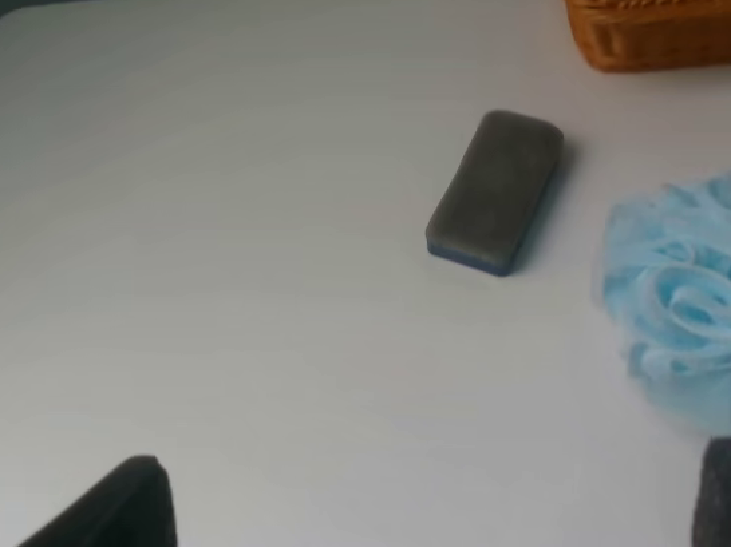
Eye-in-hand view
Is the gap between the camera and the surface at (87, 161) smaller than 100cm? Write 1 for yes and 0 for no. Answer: 1
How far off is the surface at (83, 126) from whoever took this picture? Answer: about 59.8cm
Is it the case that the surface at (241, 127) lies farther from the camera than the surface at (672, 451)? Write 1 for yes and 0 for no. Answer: 1
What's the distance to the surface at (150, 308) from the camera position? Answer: about 50.8cm
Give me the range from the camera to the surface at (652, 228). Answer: about 39.1cm
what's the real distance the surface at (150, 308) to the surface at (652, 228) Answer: about 29.9cm
